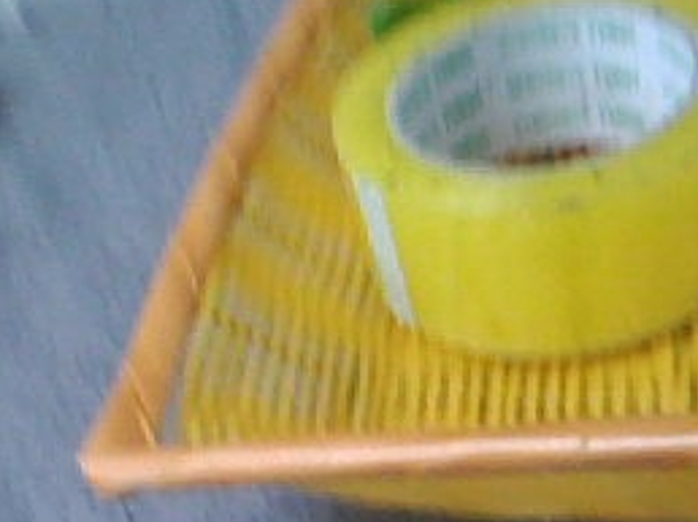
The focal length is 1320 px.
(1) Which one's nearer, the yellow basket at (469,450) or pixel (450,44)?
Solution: The yellow basket at (469,450) is nearer.
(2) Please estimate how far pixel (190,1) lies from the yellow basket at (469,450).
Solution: Close to 43.4 cm.
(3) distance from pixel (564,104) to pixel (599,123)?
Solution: ~1.2 cm
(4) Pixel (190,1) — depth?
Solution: 63.4 cm or so.
